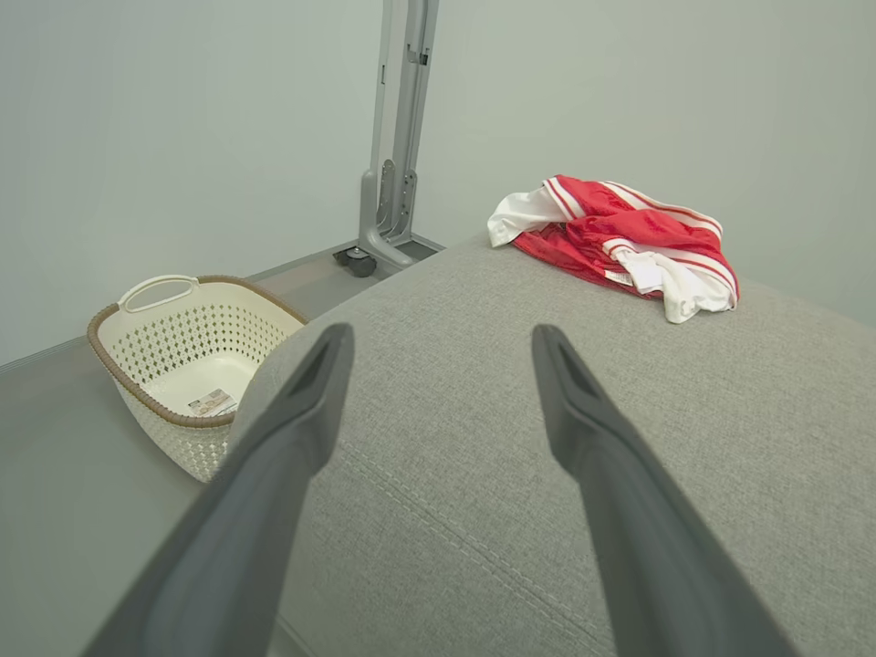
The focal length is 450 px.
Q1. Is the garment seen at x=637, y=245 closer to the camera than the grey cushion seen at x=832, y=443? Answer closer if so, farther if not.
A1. Farther

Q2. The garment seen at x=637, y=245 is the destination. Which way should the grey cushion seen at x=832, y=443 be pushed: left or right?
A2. Left

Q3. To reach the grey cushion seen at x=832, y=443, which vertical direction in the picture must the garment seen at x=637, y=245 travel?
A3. Down

